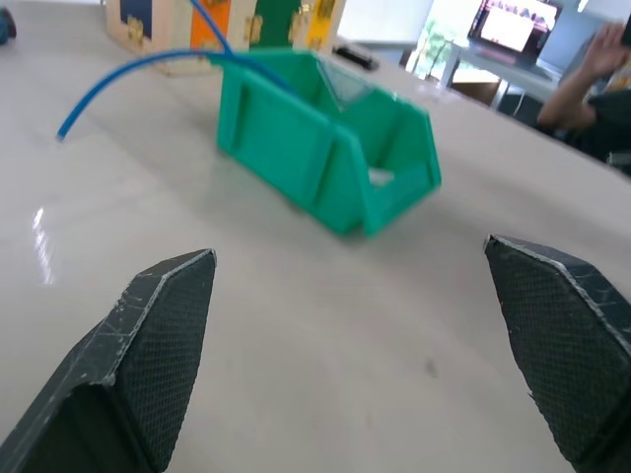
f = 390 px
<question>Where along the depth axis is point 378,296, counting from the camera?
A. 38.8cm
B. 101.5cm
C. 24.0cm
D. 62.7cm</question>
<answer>C</answer>
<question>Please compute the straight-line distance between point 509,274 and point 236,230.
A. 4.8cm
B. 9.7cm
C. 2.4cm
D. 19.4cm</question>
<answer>D</answer>
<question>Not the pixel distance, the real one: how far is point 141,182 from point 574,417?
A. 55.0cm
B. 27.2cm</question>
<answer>B</answer>
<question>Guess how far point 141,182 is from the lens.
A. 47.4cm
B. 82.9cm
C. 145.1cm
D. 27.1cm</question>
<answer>D</answer>
